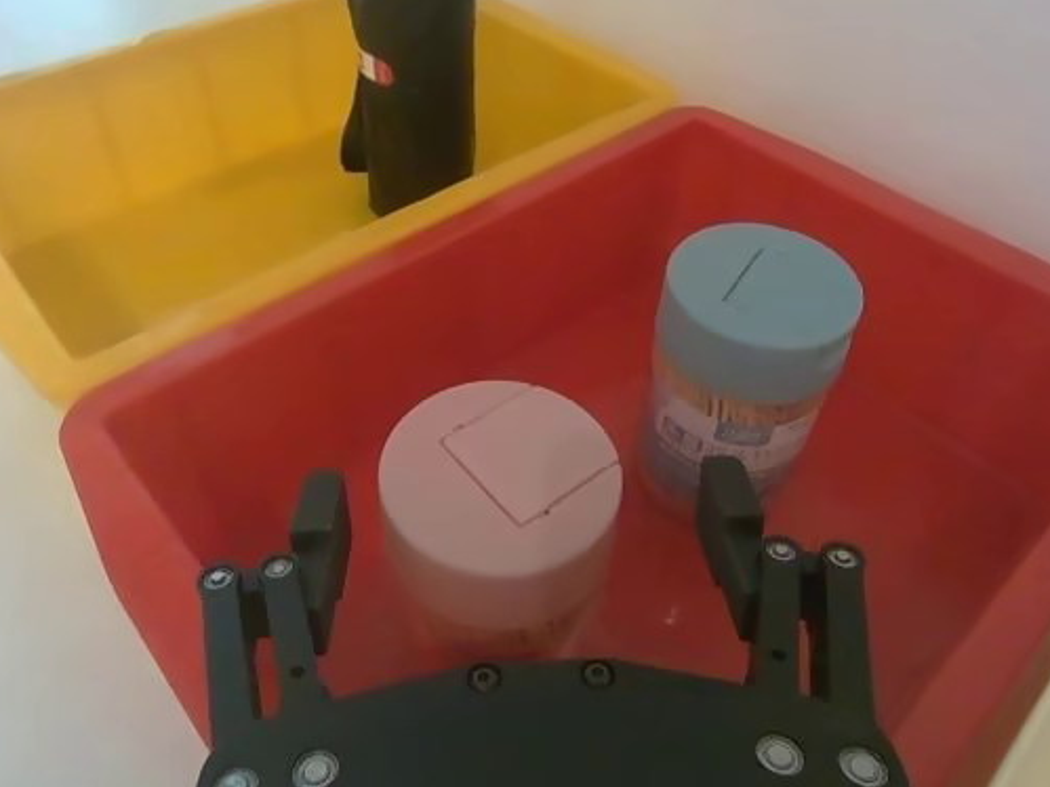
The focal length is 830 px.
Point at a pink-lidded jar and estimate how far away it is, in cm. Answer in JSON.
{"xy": [501, 501], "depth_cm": 15.9}
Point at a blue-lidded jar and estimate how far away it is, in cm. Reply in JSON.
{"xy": [754, 356], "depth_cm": 19.5}
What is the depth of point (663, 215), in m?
0.31
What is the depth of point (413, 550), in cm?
15.5
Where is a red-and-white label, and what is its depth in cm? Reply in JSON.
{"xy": [375, 70], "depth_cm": 30.3}
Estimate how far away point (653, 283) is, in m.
0.33
